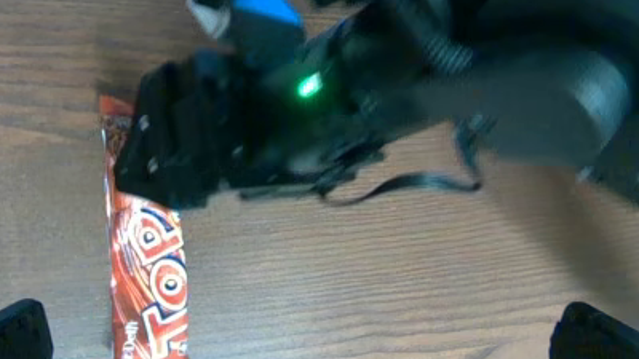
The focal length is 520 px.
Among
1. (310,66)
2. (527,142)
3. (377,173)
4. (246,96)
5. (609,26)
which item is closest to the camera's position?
(609,26)

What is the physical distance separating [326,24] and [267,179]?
8.51 inches

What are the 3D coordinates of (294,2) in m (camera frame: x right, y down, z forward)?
(-0.020, -0.142, 0.407)

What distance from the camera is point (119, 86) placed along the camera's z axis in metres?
0.354

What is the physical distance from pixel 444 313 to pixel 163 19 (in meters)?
0.302

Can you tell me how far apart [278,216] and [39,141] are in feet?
0.552

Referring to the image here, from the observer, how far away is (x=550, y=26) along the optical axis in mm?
124

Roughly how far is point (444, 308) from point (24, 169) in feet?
1.016

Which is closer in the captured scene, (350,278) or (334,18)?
(350,278)

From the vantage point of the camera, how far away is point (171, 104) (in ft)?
0.756

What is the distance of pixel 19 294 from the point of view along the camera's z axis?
313 millimetres

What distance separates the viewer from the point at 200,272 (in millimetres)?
349

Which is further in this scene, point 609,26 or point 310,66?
point 310,66

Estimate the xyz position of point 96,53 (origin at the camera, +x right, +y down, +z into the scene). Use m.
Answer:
(-0.157, -0.089, 0.354)

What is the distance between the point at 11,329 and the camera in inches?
3.43

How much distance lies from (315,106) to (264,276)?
184mm

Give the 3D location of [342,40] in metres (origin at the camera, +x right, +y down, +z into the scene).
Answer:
(0.009, -0.054, 0.199)

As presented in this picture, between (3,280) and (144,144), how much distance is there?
14.6 cm

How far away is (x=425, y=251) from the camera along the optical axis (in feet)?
1.318

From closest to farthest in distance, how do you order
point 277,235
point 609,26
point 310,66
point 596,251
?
point 609,26, point 310,66, point 277,235, point 596,251

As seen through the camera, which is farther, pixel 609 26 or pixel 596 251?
pixel 596 251

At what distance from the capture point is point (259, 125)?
0.229 meters

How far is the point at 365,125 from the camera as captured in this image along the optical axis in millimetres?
206
